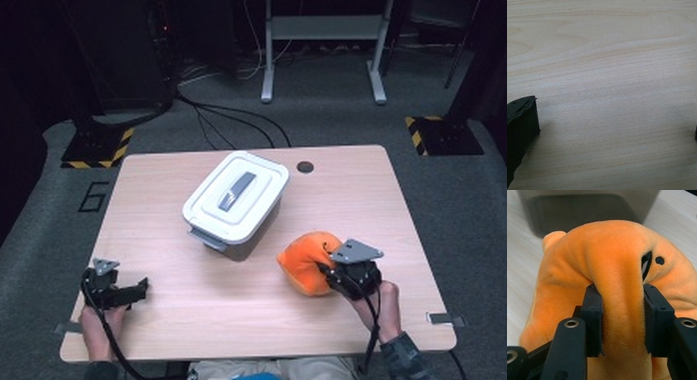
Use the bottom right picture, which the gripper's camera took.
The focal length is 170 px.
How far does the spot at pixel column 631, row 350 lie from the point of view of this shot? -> Its depth is about 8.4 cm.
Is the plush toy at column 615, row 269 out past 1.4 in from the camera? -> Yes
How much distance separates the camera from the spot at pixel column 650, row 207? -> Depth: 28.8 cm.
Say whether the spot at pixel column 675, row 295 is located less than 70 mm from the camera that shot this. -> No
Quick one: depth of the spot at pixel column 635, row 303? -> It's about 8.4 cm away.
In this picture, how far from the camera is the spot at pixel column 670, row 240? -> Looks like 31.0 cm.
